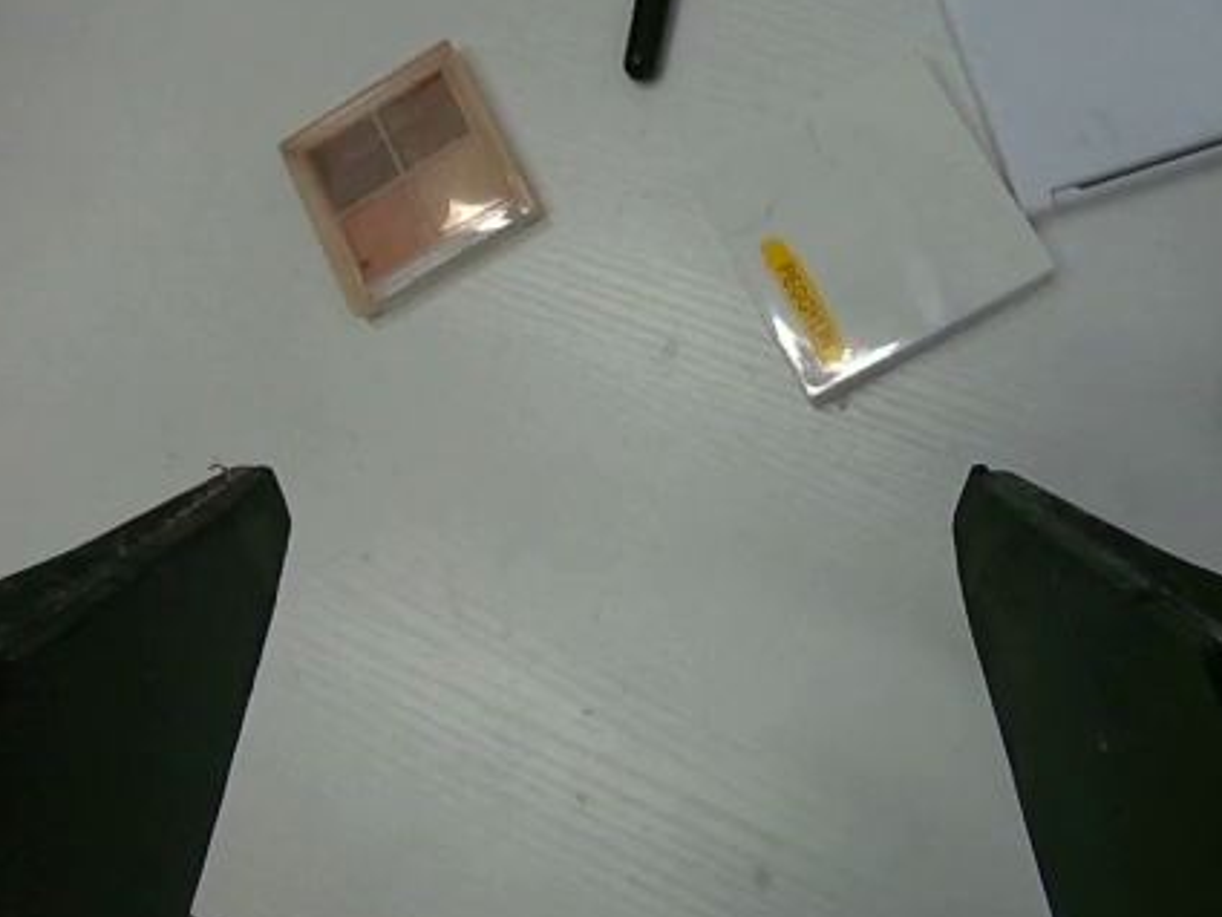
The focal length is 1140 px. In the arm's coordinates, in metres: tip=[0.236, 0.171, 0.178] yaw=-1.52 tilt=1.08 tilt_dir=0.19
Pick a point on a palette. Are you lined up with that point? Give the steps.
Palette: at (407, 177)
Spot straight below the gripper: (783, 532)
Gap right in the picture ≈ -0.114 m
Gap up in the picture ≈ 0.113 m
Picture right, in the arm's axes = (cos(yaw), sin(yaw)) = (cos(-1.52), sin(-1.52)) = (0.051, -0.999)
Picture up, in the arm's axes = (-sin(yaw), cos(yaw)) = (0.999, 0.051)
Move = gap right × picture right + gap up × picture up = -0.114 × (0.051, -0.999) + 0.113 × (0.999, 0.051) = (0.107, 0.120) m
Goal = tip + move = (0.236, 0.171) + (0.107, 0.120) = (0.343, 0.291) m
Length of the move = √(0.107² + 0.120²) = 0.161 m
Lined up (within 0.02 m)? 0.161 ≥ 0.02, so no
